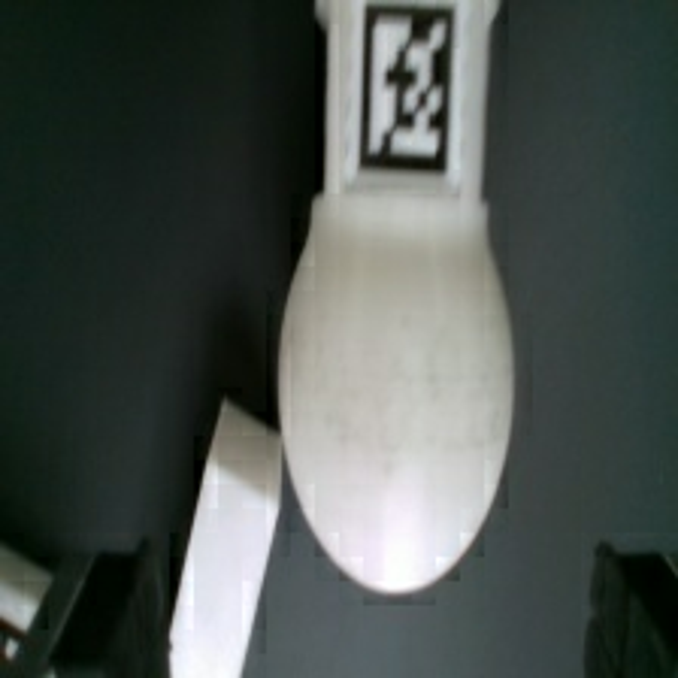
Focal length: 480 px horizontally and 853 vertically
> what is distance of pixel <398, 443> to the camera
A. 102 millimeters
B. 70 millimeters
A
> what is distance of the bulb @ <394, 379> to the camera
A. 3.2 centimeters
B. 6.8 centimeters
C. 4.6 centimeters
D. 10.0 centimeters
D
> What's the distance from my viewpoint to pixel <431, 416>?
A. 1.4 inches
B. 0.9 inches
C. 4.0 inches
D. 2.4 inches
C
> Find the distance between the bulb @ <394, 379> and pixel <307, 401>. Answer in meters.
0.020 meters.
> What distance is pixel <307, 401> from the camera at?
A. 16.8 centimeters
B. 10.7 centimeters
B
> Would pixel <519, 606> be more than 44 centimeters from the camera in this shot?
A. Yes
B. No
B
